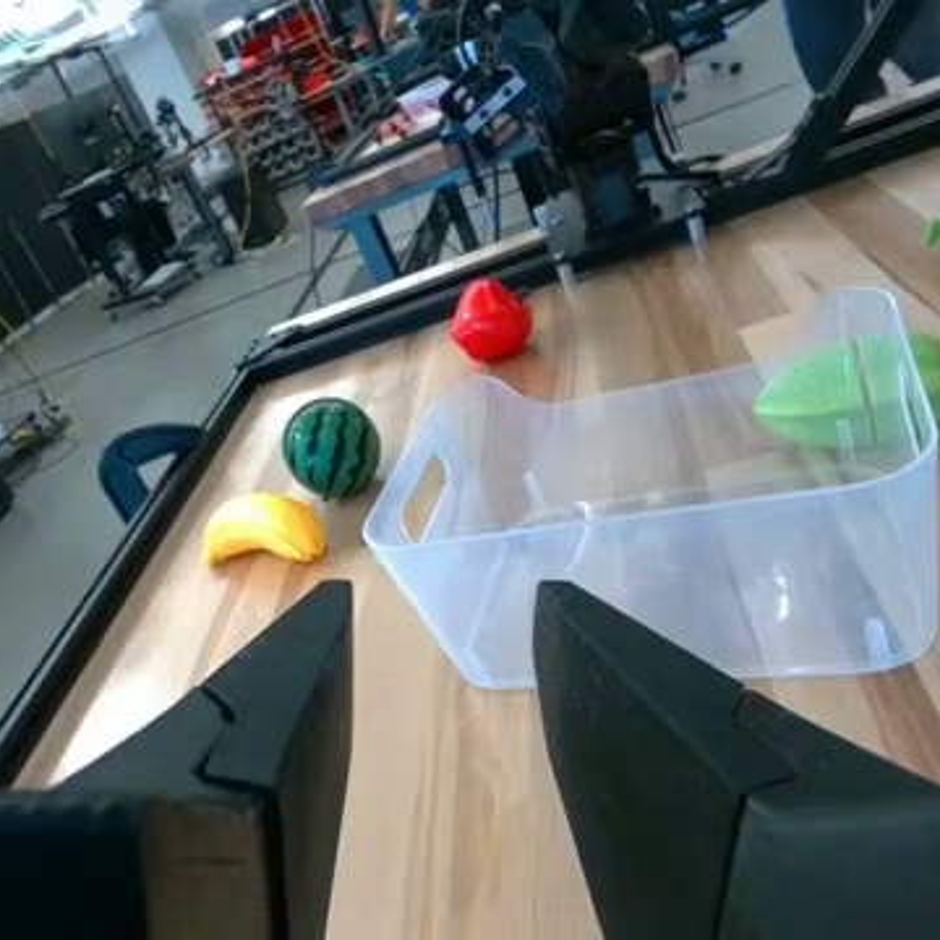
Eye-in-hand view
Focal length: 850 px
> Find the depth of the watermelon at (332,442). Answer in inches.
20.5 inches.
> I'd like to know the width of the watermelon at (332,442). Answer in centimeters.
6.2 centimeters.
